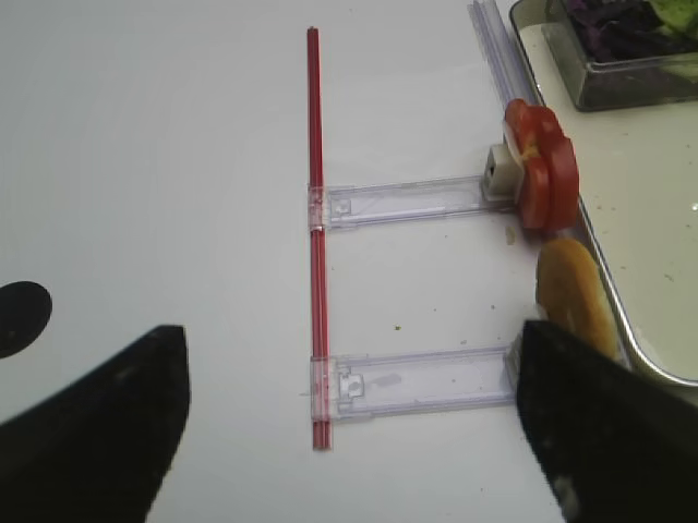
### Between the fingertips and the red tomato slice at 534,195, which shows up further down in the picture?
the fingertips

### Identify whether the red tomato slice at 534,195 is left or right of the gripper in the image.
right

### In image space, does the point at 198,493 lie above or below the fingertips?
below

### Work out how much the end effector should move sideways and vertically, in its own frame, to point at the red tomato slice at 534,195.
right: 11.8 cm and down: 2.9 cm

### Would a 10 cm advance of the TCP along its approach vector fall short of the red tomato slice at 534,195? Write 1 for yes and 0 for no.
1

